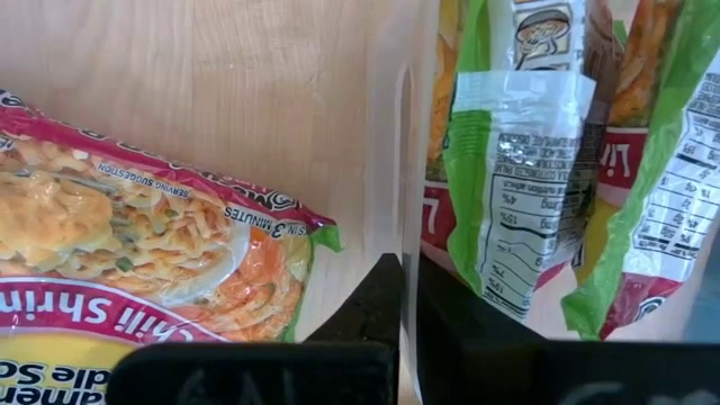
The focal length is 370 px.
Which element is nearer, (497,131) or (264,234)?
(497,131)

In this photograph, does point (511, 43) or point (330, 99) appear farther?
point (330, 99)

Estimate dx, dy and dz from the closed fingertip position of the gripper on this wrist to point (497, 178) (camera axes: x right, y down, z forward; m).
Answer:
(0.021, -0.025, -0.026)

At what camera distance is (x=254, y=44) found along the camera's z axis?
14.0 centimetres

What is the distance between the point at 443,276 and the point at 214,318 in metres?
0.087

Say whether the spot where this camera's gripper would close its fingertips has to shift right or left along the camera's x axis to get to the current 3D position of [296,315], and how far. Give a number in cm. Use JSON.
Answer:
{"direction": "left", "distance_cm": 3.7}

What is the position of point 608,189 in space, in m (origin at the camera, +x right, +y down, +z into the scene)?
(0.061, -0.004, 0.089)

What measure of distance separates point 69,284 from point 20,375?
0.114ft

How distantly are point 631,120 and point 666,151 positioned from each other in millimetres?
10

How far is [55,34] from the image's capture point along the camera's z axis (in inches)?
4.91

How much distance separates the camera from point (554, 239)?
81mm

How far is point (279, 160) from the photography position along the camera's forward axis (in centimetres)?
15.2

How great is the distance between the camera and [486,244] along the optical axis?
0.285ft

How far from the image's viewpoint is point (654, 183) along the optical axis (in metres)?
0.085

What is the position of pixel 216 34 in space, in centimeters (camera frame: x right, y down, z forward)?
(-5.4, -6.5, 13.6)

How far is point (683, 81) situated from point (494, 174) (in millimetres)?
46

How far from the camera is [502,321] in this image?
0.064m

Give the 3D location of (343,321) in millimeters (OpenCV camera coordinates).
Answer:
(-3, 20, 64)

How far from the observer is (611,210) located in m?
0.089

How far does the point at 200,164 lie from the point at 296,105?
45mm

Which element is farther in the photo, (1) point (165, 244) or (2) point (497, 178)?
(1) point (165, 244)

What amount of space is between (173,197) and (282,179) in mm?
46

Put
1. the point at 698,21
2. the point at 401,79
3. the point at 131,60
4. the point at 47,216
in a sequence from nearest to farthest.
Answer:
the point at 698,21
the point at 47,216
the point at 131,60
the point at 401,79

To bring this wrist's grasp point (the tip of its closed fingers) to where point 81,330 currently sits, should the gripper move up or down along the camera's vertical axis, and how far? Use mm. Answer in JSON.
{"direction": "down", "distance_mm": 22}

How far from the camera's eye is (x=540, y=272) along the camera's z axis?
8.3 centimetres

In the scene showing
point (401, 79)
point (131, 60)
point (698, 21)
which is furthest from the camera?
point (401, 79)

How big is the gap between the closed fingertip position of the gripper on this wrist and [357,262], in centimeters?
6.3
